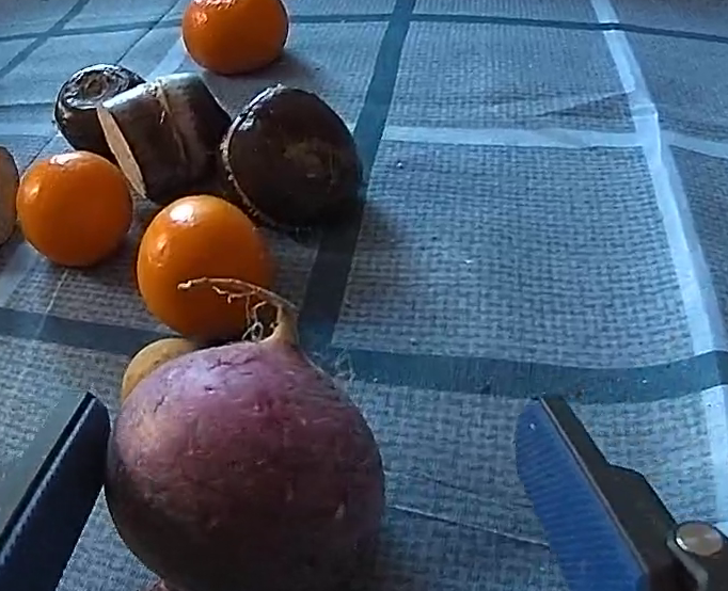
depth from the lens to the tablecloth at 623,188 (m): 0.20
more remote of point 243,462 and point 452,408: point 452,408
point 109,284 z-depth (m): 0.19
